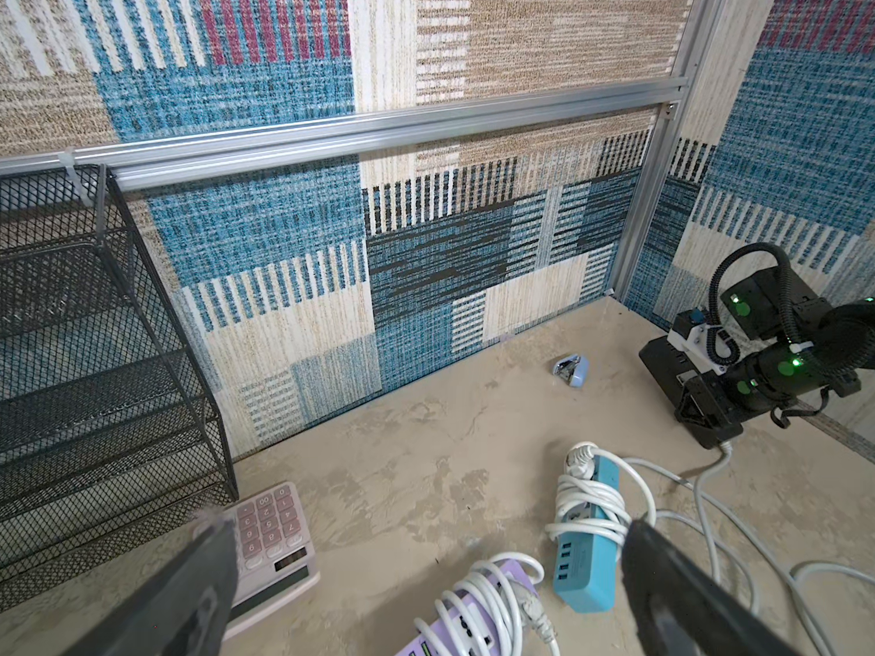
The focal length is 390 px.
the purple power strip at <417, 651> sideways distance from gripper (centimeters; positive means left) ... 1.2
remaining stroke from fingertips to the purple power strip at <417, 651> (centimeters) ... 10.7
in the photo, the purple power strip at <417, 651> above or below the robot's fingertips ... below
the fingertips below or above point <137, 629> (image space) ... above
